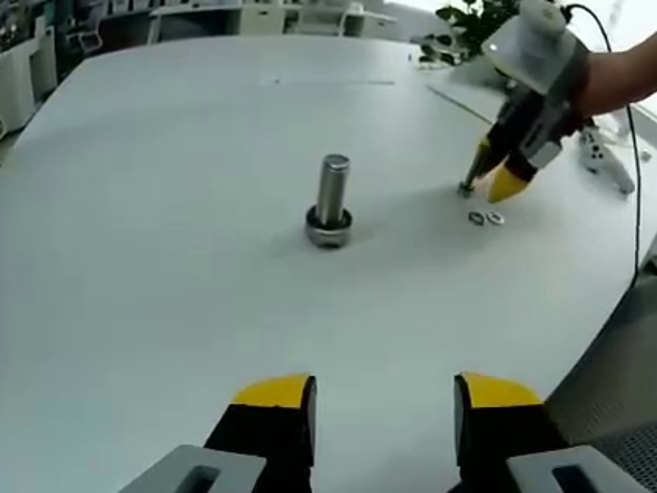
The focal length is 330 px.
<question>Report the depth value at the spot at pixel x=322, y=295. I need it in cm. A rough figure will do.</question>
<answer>approx. 22 cm</answer>
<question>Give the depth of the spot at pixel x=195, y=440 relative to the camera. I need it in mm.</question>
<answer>approx. 142 mm</answer>
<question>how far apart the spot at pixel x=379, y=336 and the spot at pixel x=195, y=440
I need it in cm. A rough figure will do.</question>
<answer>approx. 13 cm</answer>
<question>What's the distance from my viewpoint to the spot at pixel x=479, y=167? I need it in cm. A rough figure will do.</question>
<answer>approx. 32 cm</answer>
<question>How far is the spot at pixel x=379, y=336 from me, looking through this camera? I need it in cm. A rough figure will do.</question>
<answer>approx. 20 cm</answer>
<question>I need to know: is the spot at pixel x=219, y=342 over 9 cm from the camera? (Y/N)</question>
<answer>Y</answer>
